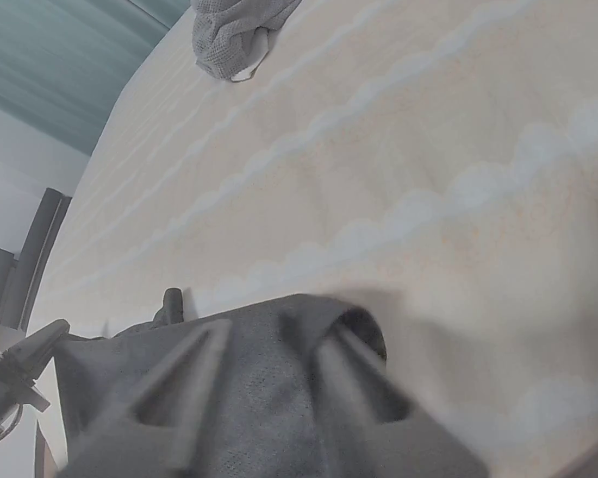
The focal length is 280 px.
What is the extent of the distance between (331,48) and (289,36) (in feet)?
0.24

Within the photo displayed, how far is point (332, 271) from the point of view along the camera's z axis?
0.417ft

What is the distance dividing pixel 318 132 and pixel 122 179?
0.42m

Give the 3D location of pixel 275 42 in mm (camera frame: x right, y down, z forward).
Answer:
(-19, -189, 231)

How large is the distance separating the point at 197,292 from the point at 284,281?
0.247 ft

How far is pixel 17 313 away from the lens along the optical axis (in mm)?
1515

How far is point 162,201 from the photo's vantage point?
27.1 cm

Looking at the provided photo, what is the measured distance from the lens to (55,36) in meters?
1.01

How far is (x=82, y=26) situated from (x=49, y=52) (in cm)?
36.4

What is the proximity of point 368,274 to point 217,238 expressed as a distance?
0.11 m

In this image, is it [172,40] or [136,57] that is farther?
[136,57]

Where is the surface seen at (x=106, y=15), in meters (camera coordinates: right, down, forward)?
(-1.044, -1.181, 0.997)

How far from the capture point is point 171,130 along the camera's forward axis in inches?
13.02

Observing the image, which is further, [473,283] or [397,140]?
[397,140]

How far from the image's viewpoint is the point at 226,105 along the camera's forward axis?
24.8 centimetres

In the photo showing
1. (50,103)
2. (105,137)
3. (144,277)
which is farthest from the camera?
(50,103)

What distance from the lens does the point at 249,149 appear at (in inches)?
7.73

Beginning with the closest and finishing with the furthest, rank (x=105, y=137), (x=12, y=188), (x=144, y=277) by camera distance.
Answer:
(x=144, y=277), (x=105, y=137), (x=12, y=188)

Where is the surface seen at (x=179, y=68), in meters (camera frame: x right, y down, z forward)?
(-0.233, -0.329, 0.453)

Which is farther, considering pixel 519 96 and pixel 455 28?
pixel 455 28

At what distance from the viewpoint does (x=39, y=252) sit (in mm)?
1718

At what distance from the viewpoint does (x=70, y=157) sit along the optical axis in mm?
1955

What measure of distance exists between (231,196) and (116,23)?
1.71m
